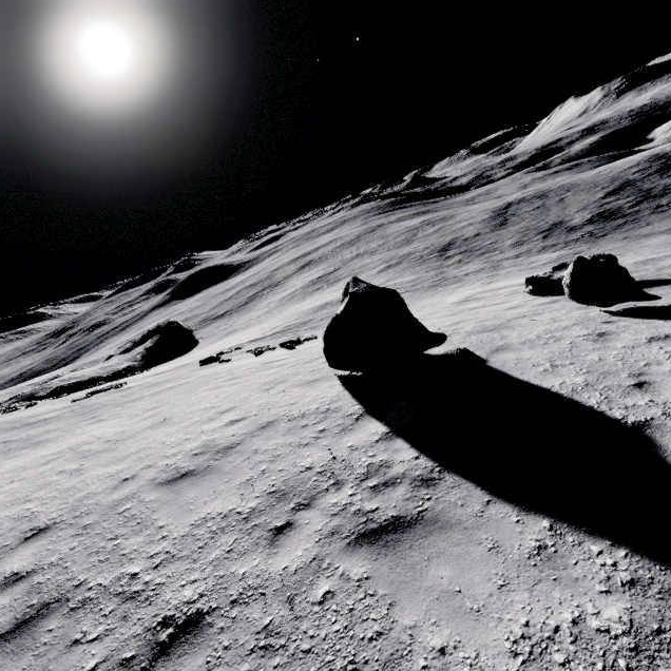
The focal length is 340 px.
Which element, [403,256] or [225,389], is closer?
[225,389]

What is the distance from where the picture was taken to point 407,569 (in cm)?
342

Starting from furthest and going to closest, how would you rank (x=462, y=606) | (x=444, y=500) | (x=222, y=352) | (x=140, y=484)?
(x=222, y=352) > (x=140, y=484) > (x=444, y=500) > (x=462, y=606)

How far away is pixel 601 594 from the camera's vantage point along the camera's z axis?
2816 millimetres

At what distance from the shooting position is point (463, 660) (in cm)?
263

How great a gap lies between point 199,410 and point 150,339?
46790 millimetres

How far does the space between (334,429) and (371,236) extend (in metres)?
74.7

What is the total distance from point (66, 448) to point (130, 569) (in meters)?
7.09

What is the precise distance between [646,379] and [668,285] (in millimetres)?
9949

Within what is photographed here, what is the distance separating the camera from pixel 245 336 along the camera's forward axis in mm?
31590

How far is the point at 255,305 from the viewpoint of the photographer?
208 ft

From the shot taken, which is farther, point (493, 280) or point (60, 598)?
point (493, 280)

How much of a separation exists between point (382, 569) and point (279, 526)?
1519 mm

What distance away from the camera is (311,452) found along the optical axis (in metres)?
5.88

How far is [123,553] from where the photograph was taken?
4.67 m

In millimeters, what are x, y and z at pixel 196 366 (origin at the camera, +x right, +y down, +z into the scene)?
(-8447, 1877, 20535)

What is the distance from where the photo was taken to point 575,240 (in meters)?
30.6

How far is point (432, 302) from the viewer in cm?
2159

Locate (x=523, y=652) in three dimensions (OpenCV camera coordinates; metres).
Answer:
(1.44, 2.42, 2.59)

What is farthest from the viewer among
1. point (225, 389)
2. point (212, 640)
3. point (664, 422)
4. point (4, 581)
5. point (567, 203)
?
point (567, 203)

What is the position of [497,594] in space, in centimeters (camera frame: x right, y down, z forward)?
(144, 230, 301)

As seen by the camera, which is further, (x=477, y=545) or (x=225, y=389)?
(x=225, y=389)

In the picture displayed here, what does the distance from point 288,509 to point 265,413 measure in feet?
11.6
